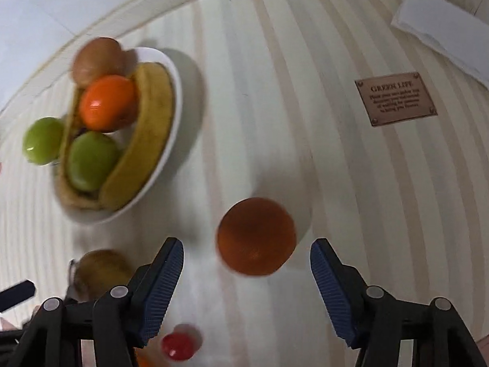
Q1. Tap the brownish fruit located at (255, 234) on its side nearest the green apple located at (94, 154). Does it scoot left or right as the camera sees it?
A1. right

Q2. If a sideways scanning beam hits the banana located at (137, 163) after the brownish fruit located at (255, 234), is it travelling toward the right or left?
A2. left

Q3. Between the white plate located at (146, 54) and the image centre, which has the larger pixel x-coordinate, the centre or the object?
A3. the centre

